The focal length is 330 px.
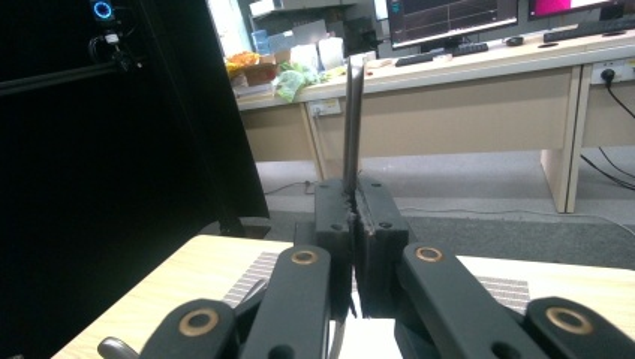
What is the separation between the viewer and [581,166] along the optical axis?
181.4cm

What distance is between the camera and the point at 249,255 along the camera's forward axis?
64.6cm

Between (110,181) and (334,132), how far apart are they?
1.080m

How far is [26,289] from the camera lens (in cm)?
110.9

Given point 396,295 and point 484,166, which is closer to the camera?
point 396,295

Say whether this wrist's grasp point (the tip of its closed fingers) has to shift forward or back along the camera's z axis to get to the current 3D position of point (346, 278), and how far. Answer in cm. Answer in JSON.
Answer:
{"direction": "back", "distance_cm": 3.4}

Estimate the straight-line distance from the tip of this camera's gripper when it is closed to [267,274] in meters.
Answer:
0.499

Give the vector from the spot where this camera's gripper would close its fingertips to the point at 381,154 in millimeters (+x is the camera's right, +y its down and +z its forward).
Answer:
(330, -141, 1620)

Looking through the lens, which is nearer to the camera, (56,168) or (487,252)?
(56,168)

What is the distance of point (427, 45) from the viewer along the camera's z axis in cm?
173.9

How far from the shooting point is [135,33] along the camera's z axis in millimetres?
1385

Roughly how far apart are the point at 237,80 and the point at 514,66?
1456mm

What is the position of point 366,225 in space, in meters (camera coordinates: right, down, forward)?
(0.012, 0.011, 0.080)

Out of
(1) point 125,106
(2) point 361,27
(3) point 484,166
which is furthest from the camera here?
(2) point 361,27

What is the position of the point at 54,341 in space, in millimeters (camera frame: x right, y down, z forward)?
(-956, 589, 1175)

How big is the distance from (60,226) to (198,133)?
0.673m

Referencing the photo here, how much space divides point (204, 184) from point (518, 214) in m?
1.589

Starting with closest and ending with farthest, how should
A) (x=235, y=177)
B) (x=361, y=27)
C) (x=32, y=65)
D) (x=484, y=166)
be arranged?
(x=32, y=65), (x=235, y=177), (x=484, y=166), (x=361, y=27)

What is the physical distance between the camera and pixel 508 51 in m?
1.387

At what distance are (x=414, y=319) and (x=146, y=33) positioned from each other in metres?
1.654

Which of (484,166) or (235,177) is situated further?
(484,166)

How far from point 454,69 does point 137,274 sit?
167.8cm

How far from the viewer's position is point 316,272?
2.53 inches

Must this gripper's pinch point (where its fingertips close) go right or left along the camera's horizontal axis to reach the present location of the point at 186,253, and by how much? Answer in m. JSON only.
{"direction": "left", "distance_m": 0.293}

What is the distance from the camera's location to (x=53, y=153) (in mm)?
1172

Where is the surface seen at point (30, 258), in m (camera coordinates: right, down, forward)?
(-0.996, 0.271, 1.122)

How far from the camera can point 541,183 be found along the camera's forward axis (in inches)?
69.91
